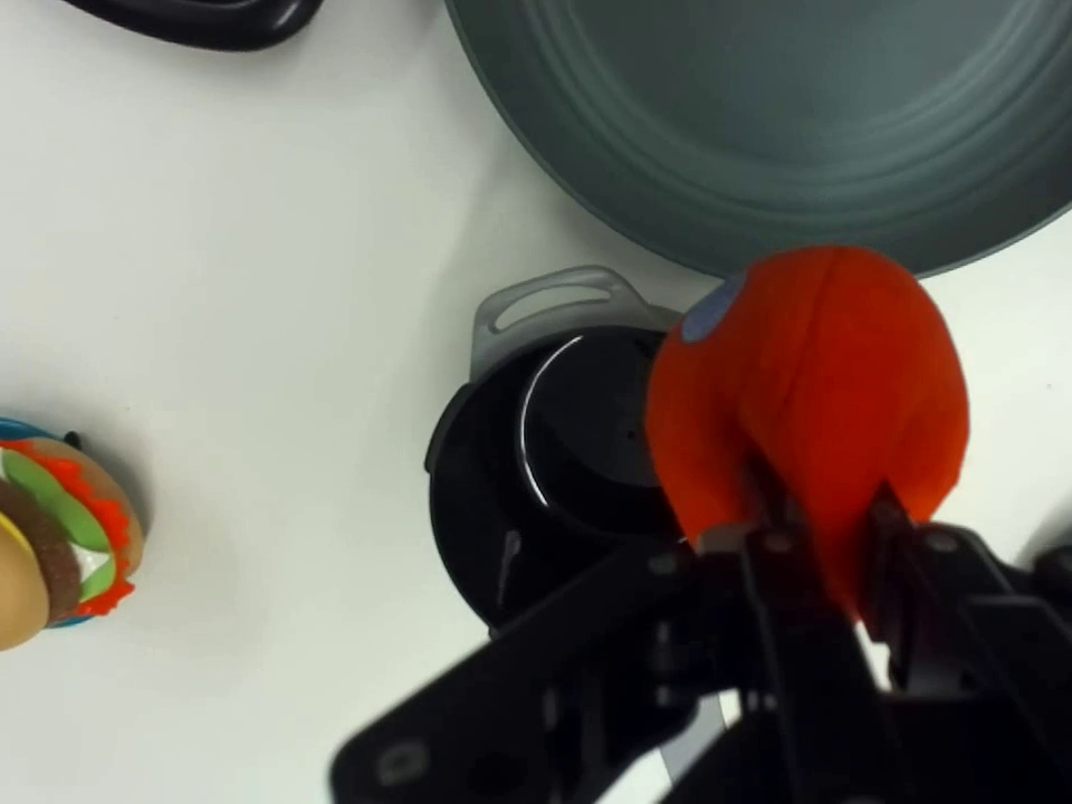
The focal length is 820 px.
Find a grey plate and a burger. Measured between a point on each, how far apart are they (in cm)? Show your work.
Grey plate: at (759, 126), depth ≈ 29.2 cm
Burger: at (40, 532), depth ≈ 29.8 cm
Gap in the image plane ≈ 29.8 cm
Depth gap = 29.8 − 29.2 = 0.6 cm
Straight-line distance = √(gap in the image plane² + depth gap²) = √(29.8² + 0.6²) = 29.8 cm
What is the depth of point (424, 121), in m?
0.299
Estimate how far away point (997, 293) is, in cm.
31.2
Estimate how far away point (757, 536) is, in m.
0.132
